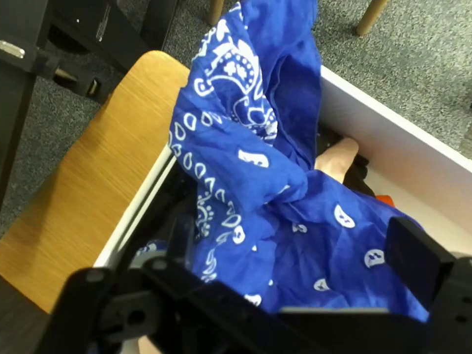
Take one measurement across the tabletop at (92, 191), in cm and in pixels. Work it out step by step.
Real size ≈ 31.2 cm
Edge pixels: (17, 290), (187, 68)
Size in pixels = sqrt((187 - 17)^2 + (290 - 68)^2) = 280 px
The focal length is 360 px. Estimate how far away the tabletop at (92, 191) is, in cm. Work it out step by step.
Distance from the camera = focal length * real size / size in pixels = 360 * 31.2 / 280 = 40.1 cm
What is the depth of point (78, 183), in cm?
39.5
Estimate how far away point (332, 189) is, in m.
0.264
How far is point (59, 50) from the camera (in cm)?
102.1
